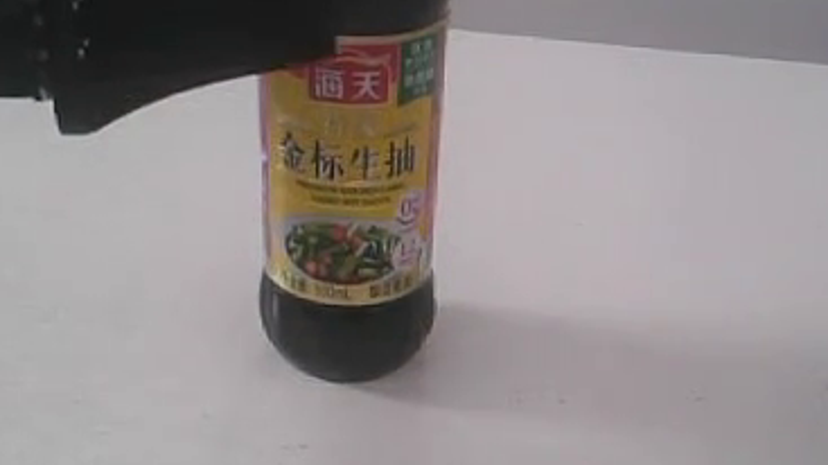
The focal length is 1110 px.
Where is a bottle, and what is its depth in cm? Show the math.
Position in the image: (350, 118)
Edge pixels: (261, 124), (437, 123)
Size in the image = √((437 − 261)² + (124 − 123)²) = 176 px
True size ≈ 5.5 cm
Depth = focal length × true size ÷ size in the image = 1110 × 5.5 ÷ 176 = 34.7 cm
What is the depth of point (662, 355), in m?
0.43
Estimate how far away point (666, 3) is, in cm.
106.0
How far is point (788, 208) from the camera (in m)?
0.53
